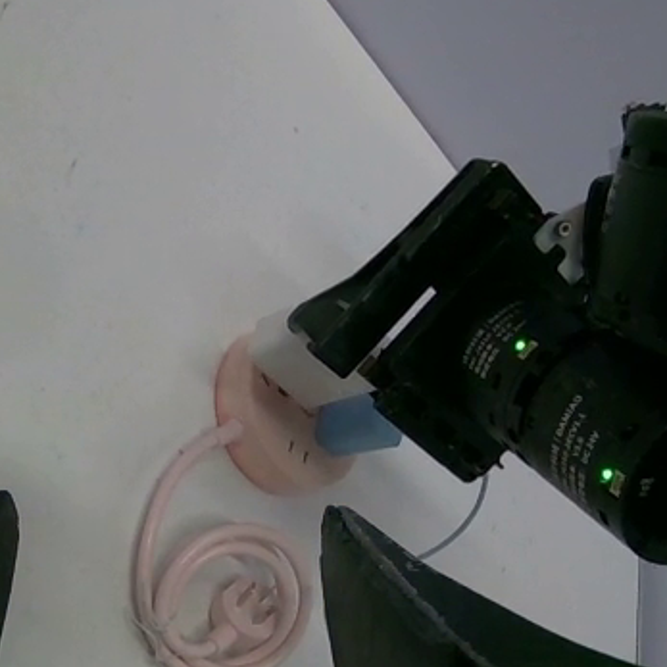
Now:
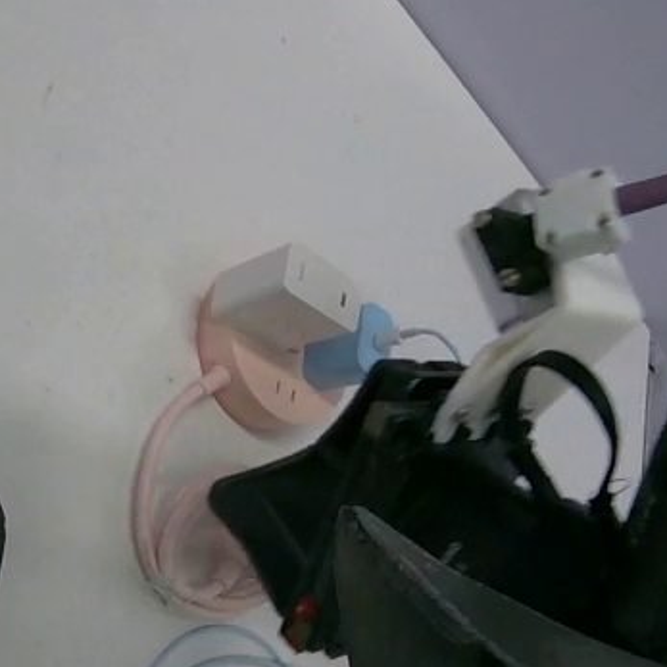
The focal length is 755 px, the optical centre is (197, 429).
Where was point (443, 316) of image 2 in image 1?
hidden
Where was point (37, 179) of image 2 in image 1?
[58, 249]
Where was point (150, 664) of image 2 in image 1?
out of view
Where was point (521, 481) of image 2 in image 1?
moved
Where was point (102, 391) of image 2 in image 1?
[113, 460]
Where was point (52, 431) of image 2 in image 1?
[62, 499]
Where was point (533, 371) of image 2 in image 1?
moved
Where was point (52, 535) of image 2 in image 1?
[57, 607]
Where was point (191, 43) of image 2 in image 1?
[210, 127]
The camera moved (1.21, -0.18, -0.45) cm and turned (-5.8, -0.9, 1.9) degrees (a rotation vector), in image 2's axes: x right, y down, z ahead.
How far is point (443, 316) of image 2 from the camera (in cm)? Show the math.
Match in image 1: hidden, so can't triangulate
Estimated depth ~ 59.5 cm
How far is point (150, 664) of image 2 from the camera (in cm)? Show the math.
Match in image 1: out of view, so can't triangulate
Estimated depth ~ 38.2 cm
